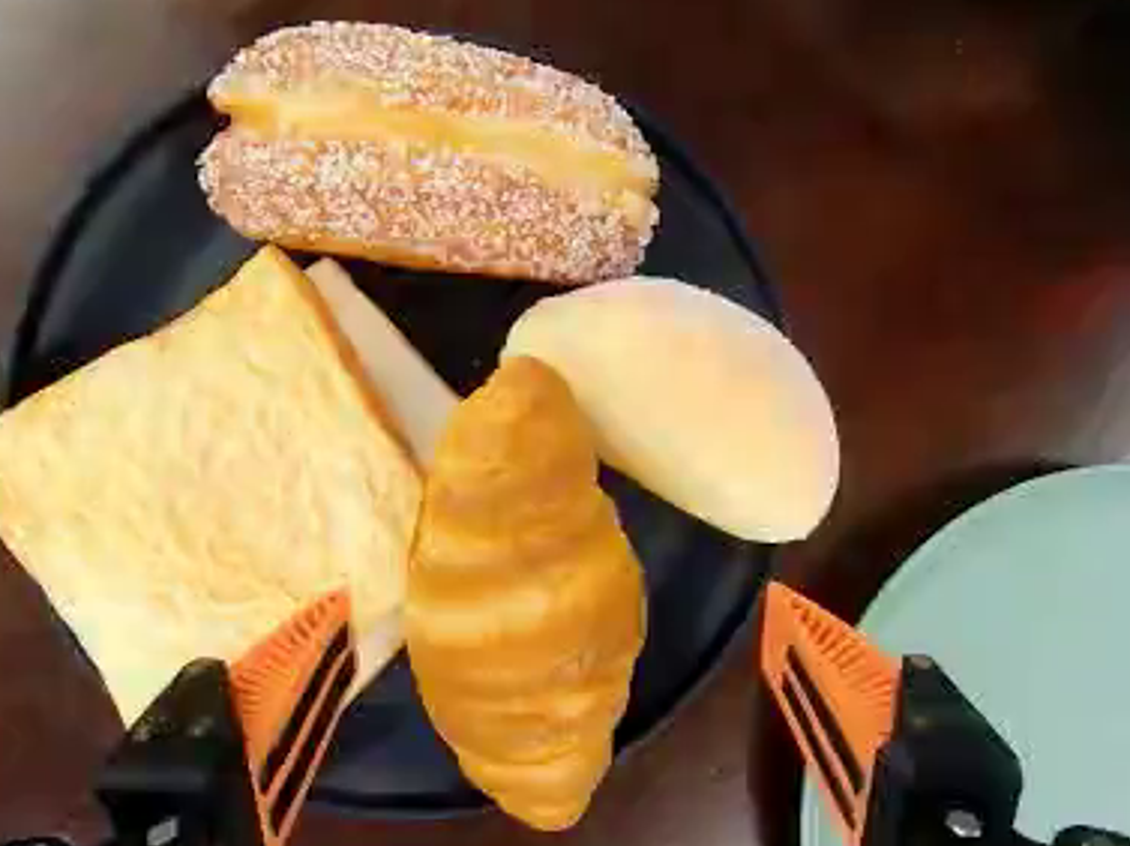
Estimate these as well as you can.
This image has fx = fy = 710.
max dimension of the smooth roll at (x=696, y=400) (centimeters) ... 10.8
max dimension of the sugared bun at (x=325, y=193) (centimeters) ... 12.8
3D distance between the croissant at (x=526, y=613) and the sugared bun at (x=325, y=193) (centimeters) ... 12.5
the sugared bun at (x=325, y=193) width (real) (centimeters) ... 6.3
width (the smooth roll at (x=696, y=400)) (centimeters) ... 5.9
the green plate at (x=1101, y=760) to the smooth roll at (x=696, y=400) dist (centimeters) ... 23.2
